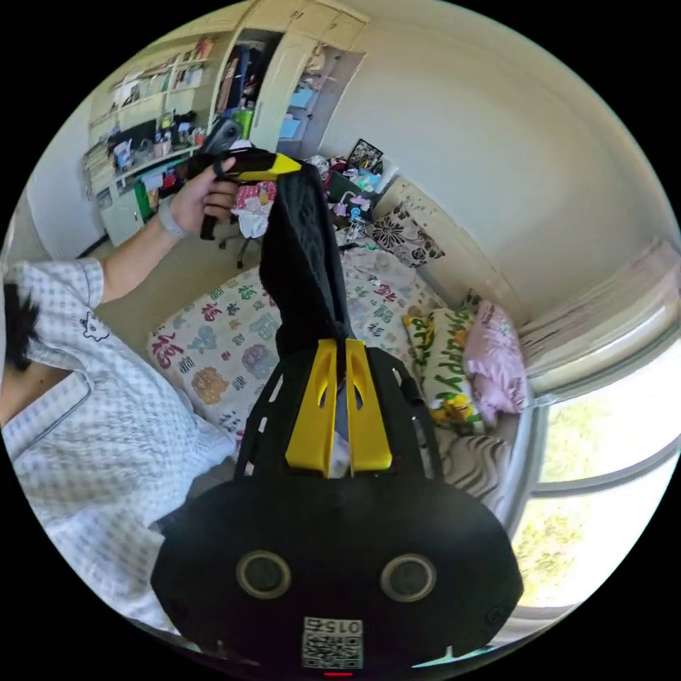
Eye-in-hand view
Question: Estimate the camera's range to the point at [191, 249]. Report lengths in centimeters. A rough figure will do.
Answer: 138 cm.

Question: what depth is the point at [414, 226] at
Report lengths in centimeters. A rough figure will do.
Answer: 148 cm.

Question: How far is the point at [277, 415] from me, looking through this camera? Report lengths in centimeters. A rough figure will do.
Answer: 7 cm.

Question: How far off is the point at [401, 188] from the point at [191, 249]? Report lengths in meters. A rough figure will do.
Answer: 2.00 m.

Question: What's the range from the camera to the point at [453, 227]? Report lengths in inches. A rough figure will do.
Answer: 55 in.

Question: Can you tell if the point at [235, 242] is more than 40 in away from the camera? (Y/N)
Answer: Y.

